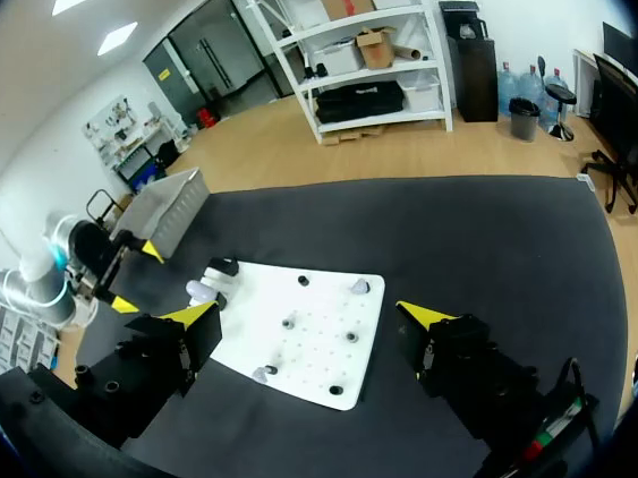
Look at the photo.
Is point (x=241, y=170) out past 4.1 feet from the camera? yes
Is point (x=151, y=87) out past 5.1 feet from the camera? yes
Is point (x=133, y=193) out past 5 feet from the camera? yes
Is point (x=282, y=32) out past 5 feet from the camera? yes
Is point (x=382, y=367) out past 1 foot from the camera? no
